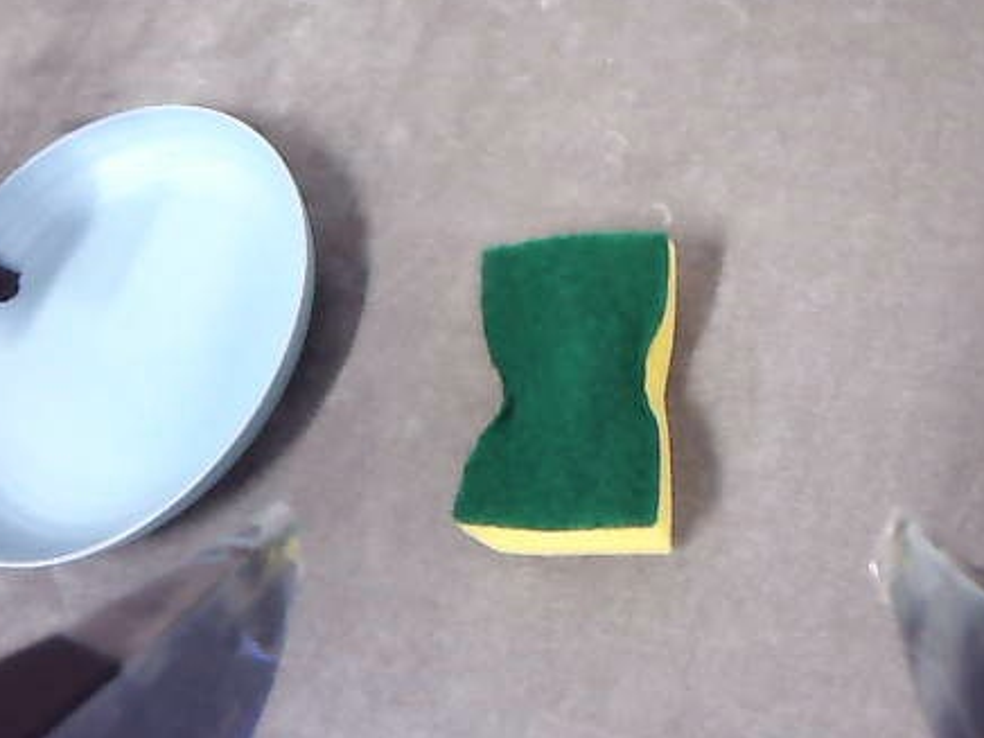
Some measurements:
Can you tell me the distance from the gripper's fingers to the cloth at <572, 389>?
~18.4 cm.
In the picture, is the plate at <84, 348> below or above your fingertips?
Above.
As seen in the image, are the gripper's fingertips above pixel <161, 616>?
Yes.
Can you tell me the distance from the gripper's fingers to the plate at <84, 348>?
~36.8 cm.
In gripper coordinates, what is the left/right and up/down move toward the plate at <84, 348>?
21.5 cm left, then 8.5 cm down.
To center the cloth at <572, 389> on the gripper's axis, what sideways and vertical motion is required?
0.7 cm left, then 5.5 cm down.
